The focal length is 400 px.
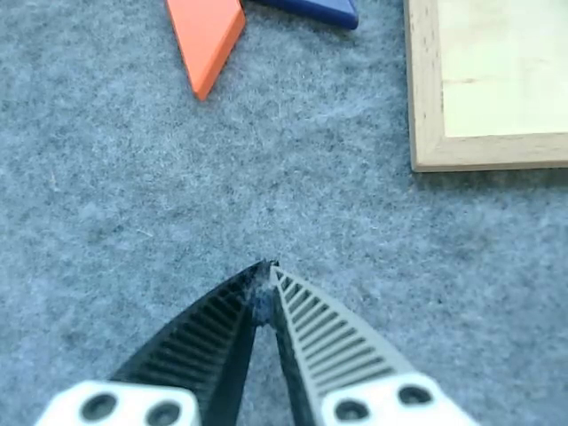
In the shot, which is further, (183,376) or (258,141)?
(258,141)

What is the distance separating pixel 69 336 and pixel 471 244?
13.9 centimetres

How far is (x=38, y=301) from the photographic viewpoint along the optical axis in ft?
0.462

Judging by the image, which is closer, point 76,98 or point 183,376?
point 183,376

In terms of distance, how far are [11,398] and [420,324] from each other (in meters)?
0.141

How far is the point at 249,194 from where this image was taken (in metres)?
0.139

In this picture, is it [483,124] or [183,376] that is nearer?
[183,376]

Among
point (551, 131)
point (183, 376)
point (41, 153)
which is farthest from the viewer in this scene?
point (41, 153)

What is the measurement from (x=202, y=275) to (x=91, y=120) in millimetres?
70

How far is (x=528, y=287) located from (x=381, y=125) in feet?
0.231

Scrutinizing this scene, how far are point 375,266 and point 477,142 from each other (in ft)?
0.167

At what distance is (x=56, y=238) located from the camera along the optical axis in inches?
5.63

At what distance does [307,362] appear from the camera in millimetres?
85

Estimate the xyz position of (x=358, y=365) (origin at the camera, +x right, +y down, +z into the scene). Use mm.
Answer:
(15, 32, 84)

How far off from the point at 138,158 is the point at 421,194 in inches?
3.90

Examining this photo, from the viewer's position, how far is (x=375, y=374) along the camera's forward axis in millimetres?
81

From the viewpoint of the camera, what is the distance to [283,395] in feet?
0.425

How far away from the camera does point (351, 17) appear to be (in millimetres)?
135

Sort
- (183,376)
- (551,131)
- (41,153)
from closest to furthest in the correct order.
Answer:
1. (183,376)
2. (551,131)
3. (41,153)

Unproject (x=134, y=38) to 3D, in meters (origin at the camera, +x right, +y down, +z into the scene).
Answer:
(-0.056, -0.065, 0.149)

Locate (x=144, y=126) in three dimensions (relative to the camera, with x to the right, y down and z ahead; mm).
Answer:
(-51, -31, 145)

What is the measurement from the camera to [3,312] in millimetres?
141

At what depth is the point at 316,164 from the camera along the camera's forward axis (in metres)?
0.138
